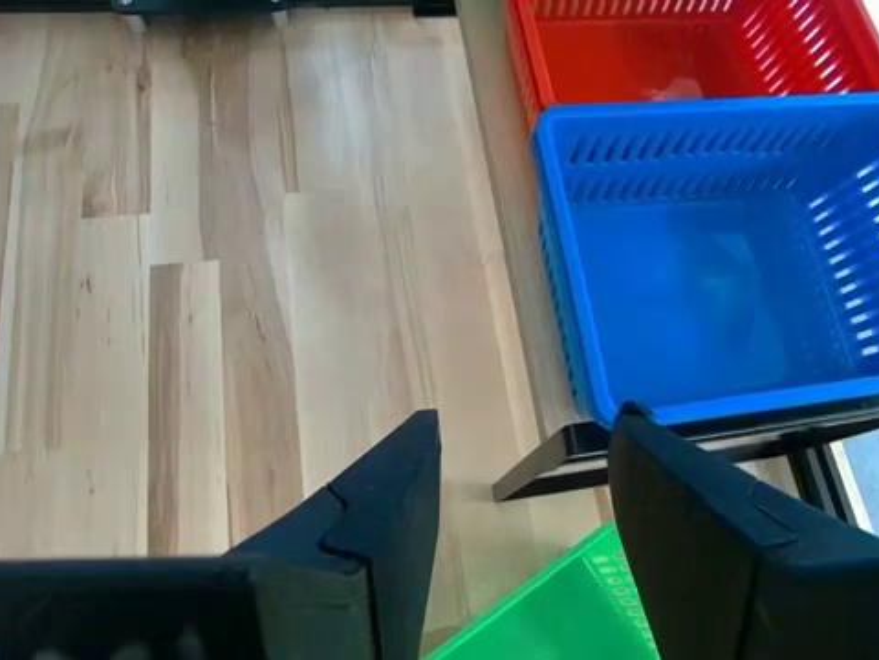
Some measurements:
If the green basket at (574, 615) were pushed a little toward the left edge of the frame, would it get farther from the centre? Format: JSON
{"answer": "no"}
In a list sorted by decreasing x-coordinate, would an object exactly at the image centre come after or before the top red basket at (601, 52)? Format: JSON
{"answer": "after"}
